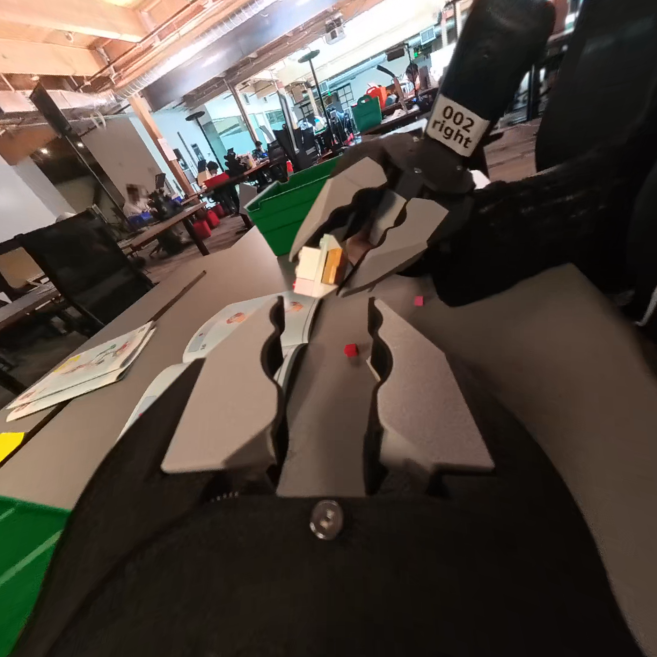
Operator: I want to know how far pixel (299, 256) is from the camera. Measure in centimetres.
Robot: 14.4cm
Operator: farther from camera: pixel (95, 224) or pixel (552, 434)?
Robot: pixel (95, 224)
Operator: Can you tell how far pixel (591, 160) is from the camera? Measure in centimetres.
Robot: 24.1cm
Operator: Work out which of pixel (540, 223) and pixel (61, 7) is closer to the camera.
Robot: pixel (540, 223)
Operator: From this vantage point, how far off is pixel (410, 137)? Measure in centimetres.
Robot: 21.5cm
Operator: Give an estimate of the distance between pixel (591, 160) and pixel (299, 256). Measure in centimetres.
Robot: 28.3cm
